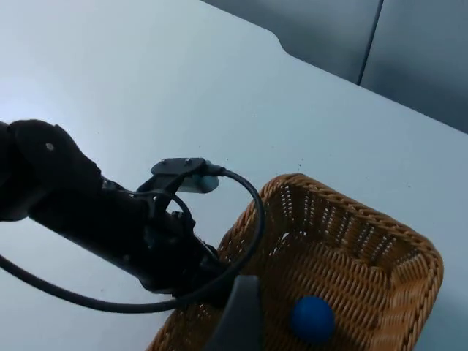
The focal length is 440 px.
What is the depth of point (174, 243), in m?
0.38
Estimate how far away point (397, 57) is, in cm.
68.0
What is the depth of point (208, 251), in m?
0.39
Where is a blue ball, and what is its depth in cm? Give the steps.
Location: (312, 317)
Edge pixels: (290, 320), (333, 320)
Span in the image = 333 - 290 = 43 px
Real span ≈ 4.2 cm
Depth = focal length × real span / span in the image = 440 × 4.2 / 43 = 43.0 cm
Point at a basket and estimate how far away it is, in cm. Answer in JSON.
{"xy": [329, 248], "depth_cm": 52.4}
